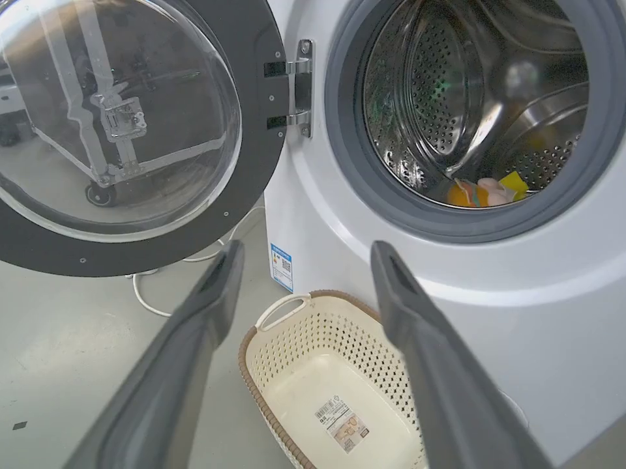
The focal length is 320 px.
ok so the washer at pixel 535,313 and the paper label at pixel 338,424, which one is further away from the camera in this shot The paper label
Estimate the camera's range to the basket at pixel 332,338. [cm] 64.2 cm
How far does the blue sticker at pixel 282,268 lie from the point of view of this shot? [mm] 742 mm
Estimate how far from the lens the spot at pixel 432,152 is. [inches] 31.1 in
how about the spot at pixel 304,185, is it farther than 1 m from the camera Nope
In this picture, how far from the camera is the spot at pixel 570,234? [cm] 33.5 cm
